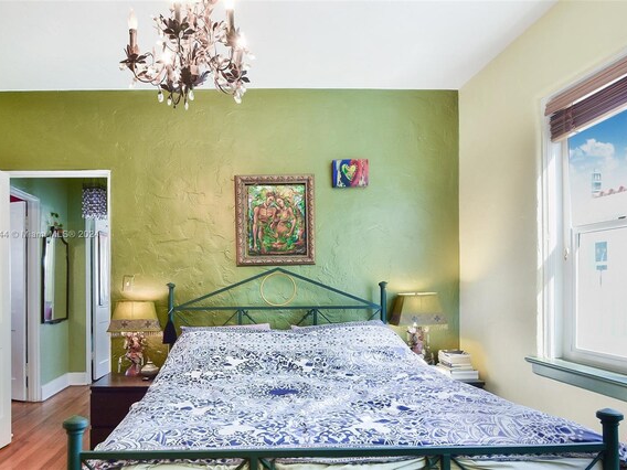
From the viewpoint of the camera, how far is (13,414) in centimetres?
415

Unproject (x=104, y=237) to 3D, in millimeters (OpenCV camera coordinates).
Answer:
(-2548, 34, 5660)

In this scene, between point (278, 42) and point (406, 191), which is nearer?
point (278, 42)

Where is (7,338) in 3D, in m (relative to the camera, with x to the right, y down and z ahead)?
(-2.27, 0.76, 3.44)

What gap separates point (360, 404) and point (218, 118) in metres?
2.48

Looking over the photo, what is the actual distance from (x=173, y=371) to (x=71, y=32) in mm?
2097

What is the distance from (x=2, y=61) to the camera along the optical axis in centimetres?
311

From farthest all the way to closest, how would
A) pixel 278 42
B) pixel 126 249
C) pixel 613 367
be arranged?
pixel 126 249 > pixel 278 42 > pixel 613 367

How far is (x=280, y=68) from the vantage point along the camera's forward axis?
10.9ft

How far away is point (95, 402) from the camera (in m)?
3.04

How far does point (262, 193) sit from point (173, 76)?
1.89 metres

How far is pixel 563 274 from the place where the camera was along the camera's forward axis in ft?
8.82

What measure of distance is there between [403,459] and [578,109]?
204 cm

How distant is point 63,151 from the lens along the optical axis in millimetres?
3608

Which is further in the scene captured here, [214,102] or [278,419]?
[214,102]

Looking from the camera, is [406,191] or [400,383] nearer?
[400,383]

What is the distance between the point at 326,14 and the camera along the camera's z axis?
2.65 meters

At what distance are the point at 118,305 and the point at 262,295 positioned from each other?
104 centimetres

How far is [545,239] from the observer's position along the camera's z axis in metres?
2.73

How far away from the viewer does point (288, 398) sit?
2.17 metres

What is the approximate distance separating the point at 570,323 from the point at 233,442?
203cm

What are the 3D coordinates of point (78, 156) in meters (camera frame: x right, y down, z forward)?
(-1.82, -0.61, 3.61)

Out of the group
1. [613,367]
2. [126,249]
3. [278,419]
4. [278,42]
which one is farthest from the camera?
[126,249]
